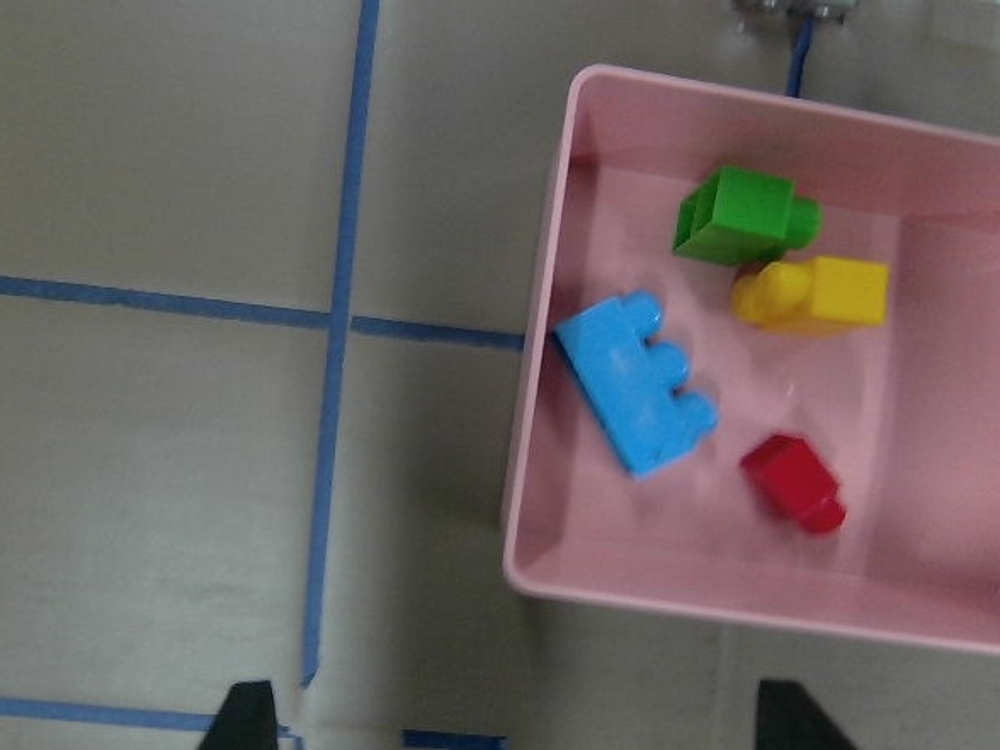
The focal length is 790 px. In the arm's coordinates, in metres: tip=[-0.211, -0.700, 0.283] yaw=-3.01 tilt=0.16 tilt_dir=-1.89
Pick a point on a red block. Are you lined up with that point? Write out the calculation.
Red block: at (783, 466)
Spot straight below the gripper: (451, 526)
Offset right in the picture ≈ 0.177 m
Offset up in the picture ≈ 0.033 m
Picture right, in the arm's axes = (cos(yaw), sin(yaw)) = (cos(-3.01), sin(-3.01)) = (-0.991, -0.131)
Picture up, in the arm's axes = (-sin(yaw), cos(yaw)) = (0.131, -0.991)
Move = offset right × picture right + offset up × picture up = 0.177 × (-0.991, -0.131) + 0.033 × (0.131, -0.991) = (-0.171, -0.056) m
Target = tip + move = (-0.211, -0.700) + (-0.171, -0.056) = (-0.382, -0.756) m
Distance to move = √((-0.171)² + (-0.056)²) = 0.180 m
Lined up (within 0.02 m)? 0.180 ≥ 0.02, so no
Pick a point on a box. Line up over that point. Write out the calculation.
Box: at (895, 400)
Spot straight below the gripper: (451, 526)
Offset right in the picture ≈ 0.261 m
Offset up in the picture ≈ 0.068 m
Picture right, in the arm's axes = (cos(yaw), sin(yaw)) = (cos(-3.01), sin(-3.01)) = (-0.991, -0.131)
Picture up, in the arm's axes = (-sin(yaw), cos(yaw)) = (0.131, -0.991)
Move = offset right × picture right + offset up × picture up = 0.261 × (-0.991, -0.131) + 0.068 × (0.131, -0.991) = (-0.250, -0.102) m
Target = tip + move = (-0.211, -0.700) + (-0.250, -0.102) = (-0.461, -0.802) m
Distance to move = √((-0.250)² + (-0.102)²) = 0.270 m
Lined up before moving (within 0.02 m)? 0.270 ≥ 0.02, so no
